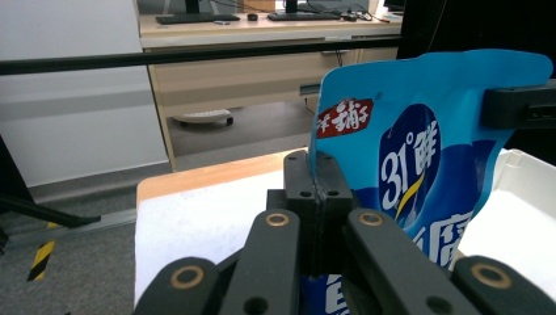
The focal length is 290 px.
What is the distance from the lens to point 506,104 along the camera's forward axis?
0.16 meters

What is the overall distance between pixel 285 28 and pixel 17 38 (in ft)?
3.65

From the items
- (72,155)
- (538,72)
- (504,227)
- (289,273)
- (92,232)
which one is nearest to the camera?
(289,273)

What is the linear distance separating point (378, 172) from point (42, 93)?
1.50 metres

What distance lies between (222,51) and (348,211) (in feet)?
3.68

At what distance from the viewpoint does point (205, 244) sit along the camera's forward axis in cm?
41.3

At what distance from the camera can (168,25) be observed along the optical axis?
1.39m

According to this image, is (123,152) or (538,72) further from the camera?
(123,152)

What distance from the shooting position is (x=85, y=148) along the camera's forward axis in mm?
1368

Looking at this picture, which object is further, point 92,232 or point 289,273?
point 92,232

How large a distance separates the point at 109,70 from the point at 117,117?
223 millimetres

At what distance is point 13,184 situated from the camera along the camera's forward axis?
3.590ft

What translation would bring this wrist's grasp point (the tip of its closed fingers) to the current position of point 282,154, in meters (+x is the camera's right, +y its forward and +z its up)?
(0.000, 0.550, 0.016)

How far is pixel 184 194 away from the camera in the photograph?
50.8 centimetres

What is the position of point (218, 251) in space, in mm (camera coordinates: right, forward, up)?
(-86, 404, -133)

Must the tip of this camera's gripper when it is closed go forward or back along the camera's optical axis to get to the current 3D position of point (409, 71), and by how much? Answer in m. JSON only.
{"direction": "forward", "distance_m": 0.036}

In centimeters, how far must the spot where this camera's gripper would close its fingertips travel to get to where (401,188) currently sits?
8.7

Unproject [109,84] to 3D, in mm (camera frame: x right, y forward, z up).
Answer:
(-761, 1272, 329)

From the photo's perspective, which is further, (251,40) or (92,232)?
(251,40)

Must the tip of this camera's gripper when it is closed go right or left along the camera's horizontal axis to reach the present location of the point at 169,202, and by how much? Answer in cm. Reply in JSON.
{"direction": "left", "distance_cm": 19.7}

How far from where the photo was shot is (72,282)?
1022 mm

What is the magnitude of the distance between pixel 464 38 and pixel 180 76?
1.43 m

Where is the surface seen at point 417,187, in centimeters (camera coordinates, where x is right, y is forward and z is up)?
(8.4, 17.1, -1.8)

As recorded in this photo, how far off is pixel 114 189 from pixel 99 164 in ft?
0.49

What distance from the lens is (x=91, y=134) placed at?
1.34 meters

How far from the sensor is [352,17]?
5.670ft

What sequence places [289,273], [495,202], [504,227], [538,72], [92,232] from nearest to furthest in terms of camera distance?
[289,273]
[538,72]
[504,227]
[495,202]
[92,232]
